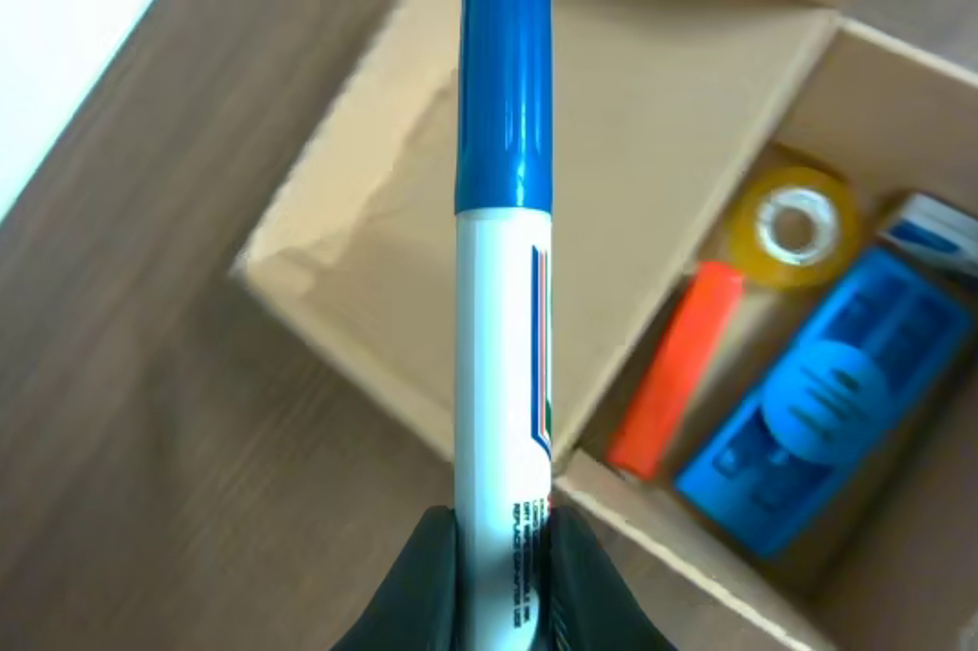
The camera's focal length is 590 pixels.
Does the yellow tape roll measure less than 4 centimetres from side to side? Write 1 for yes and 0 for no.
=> 0
